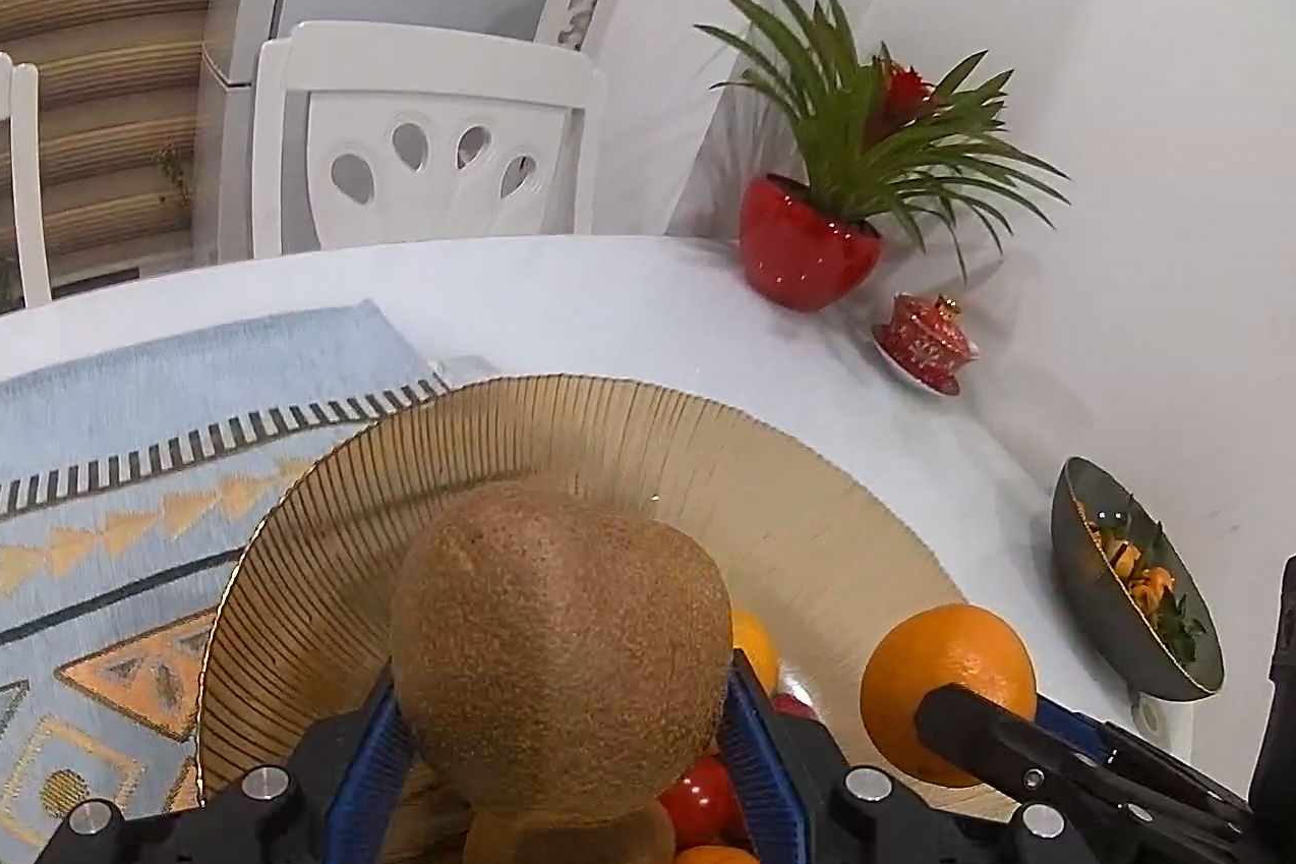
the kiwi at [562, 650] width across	5 cm
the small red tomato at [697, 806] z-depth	18 cm
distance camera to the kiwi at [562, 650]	8 cm
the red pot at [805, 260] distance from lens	55 cm
